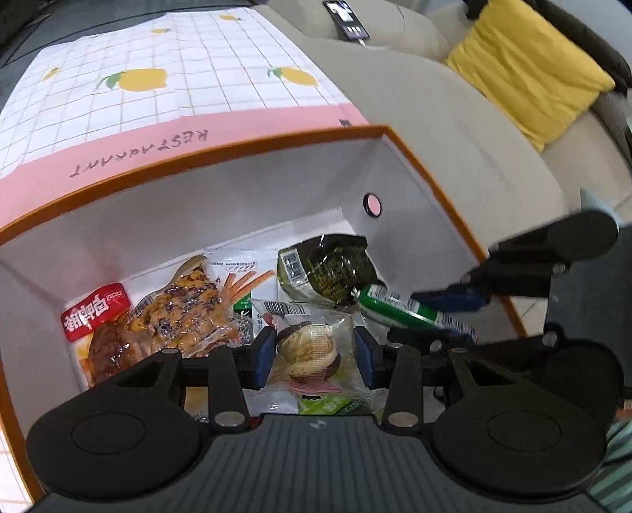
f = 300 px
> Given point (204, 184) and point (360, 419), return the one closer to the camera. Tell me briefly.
Point (360, 419), I think.
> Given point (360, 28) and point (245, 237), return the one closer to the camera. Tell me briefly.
Point (245, 237), I think.
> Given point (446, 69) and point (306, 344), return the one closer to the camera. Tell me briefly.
Point (306, 344), I think.
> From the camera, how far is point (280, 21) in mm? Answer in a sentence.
The camera is 552 mm from point (280, 21).
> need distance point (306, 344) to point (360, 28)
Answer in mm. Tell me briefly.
788 mm or so.
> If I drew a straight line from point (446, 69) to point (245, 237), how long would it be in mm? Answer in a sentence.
My estimate is 833 mm.
